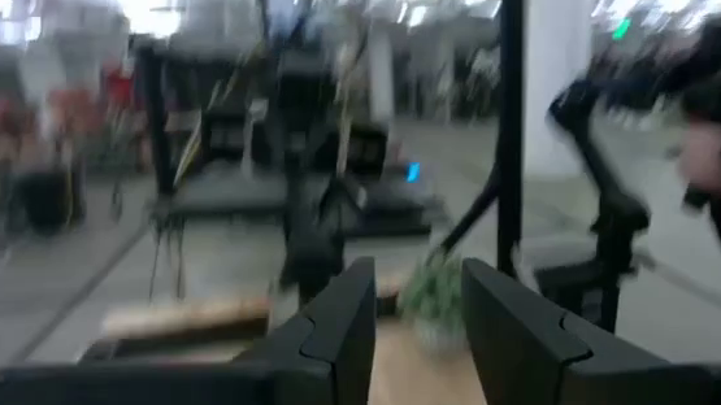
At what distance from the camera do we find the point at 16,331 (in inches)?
92.92

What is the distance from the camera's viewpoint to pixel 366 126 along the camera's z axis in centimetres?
47.4

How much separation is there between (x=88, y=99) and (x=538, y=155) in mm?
3748

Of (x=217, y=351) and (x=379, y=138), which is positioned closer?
(x=379, y=138)

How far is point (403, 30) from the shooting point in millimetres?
3814

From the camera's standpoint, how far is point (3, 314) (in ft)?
8.28

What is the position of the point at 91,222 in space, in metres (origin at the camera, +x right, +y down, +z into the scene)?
(-2.313, 0.174, 3.719)

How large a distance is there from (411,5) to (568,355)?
4.13 meters

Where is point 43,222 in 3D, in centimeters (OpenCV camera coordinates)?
(-267.4, 17.0, 366.0)

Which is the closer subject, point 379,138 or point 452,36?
point 379,138

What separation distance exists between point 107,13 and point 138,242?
186.9 centimetres

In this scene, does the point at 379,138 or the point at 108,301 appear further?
the point at 108,301

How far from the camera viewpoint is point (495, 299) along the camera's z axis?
0.263 feet

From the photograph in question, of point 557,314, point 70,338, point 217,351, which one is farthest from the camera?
point 70,338

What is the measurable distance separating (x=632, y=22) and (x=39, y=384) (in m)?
3.85

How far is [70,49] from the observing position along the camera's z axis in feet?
11.56

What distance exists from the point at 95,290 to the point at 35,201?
146.0 centimetres

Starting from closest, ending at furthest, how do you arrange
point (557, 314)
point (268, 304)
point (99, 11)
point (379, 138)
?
point (557, 314) → point (379, 138) → point (268, 304) → point (99, 11)

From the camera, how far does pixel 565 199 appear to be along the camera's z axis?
303.4cm

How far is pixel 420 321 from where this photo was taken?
0.67m

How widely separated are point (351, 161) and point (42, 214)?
4.13 m

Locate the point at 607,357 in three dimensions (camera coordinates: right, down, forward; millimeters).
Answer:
(35, 22, 57)

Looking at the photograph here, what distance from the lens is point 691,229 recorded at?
284.2 centimetres
